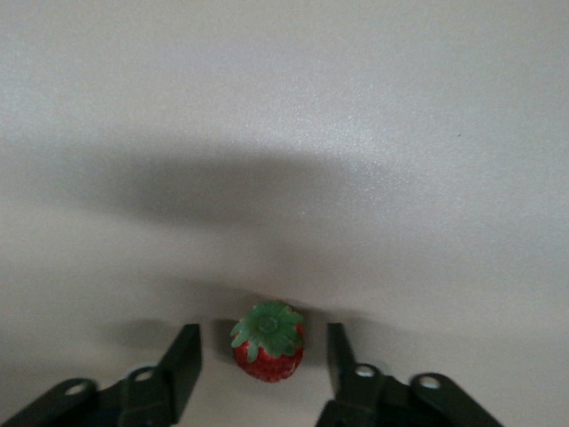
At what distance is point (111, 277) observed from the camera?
5.80 inches

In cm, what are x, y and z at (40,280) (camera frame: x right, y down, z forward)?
(-10.7, 2.8, 14.8)

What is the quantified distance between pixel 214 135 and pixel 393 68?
75mm

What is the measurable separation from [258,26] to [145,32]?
44 millimetres

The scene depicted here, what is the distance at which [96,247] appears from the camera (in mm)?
145

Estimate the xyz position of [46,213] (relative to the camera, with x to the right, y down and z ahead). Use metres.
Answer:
(-0.101, -0.001, 0.144)

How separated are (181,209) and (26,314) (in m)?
0.085

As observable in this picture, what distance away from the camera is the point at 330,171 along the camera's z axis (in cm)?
14.0

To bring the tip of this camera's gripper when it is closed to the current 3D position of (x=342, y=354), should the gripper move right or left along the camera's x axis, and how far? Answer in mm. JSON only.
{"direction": "right", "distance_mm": 32}

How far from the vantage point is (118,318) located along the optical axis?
15.0cm

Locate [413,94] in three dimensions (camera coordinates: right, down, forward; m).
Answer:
(0.050, -0.048, 0.135)

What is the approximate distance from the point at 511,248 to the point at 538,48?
0.079 metres

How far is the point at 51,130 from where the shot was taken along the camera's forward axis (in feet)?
0.456

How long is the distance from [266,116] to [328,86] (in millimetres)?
27

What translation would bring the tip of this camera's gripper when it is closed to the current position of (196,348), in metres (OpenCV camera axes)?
(-0.029, -0.001, -0.013)

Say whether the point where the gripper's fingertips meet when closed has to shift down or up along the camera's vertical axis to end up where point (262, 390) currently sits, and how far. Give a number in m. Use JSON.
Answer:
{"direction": "down", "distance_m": 0.020}

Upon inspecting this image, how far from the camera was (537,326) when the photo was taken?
0.148 m

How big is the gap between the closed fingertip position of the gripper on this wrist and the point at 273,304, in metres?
0.029

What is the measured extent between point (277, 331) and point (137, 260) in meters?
0.067

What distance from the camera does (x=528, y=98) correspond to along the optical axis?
135 millimetres

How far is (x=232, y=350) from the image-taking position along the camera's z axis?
15.3 centimetres

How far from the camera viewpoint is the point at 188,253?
145 mm
